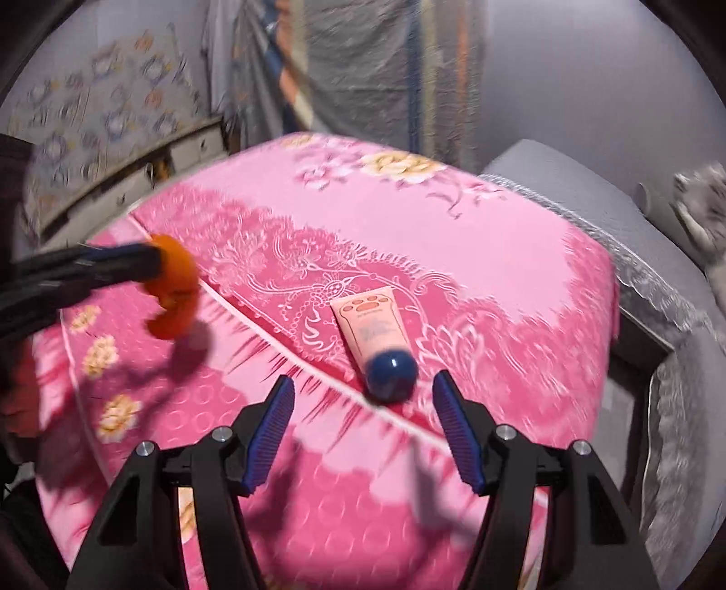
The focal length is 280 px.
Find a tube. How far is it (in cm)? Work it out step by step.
Pixel: (373, 338)
Opposite edges: (352, 356), (407, 338)
Apparent span = sqrt((407 - 352)^2 + (356 - 338)^2) = 58 px
True span: about 3.7 cm
Distance = focal length * true span / apparent span = 280 * 3.7 / 58 = 17.9 cm
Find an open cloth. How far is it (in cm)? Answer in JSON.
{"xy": [498, 282], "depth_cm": 23.3}
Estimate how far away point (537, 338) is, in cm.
19.1
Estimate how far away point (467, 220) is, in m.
0.30
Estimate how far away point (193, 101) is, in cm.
155.4
